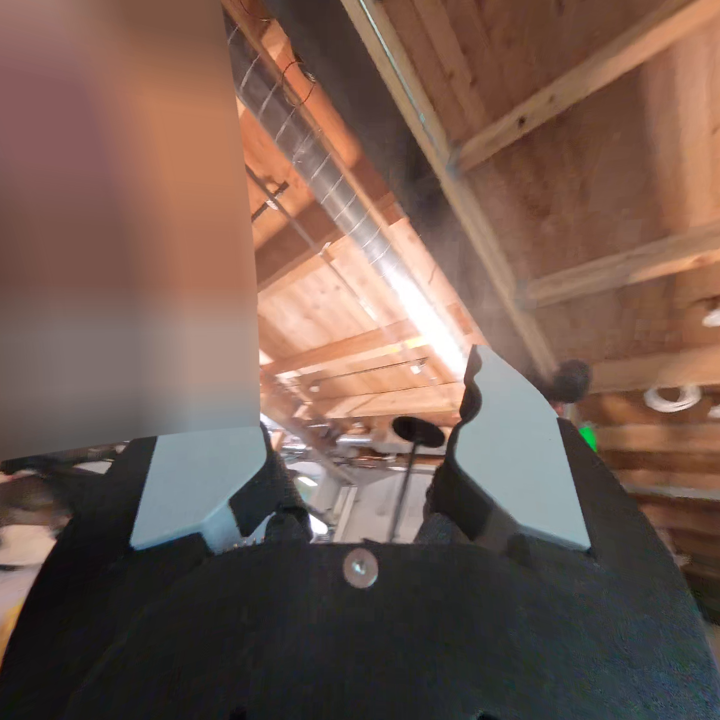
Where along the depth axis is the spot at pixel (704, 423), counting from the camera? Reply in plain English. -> Seen from the camera, the spot at pixel (704, 423) lies at a depth of 3.207 m.
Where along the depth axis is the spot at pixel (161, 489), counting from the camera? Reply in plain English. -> Seen from the camera, the spot at pixel (161, 489) lies at a depth of 0.066 m.
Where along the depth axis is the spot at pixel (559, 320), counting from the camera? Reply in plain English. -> Seen from the camera, the spot at pixel (559, 320) lies at a depth of 2.854 m.
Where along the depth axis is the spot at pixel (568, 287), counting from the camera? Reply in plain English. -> Seen from the camera, the spot at pixel (568, 287) lies at a depth of 2.320 m.
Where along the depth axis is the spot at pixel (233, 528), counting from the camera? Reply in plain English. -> Seen from the camera, the spot at pixel (233, 528) lies at a depth of 0.065 m.
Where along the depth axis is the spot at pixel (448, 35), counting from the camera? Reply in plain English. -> Seen from the camera, the spot at pixel (448, 35) lies at a depth of 1.681 m.
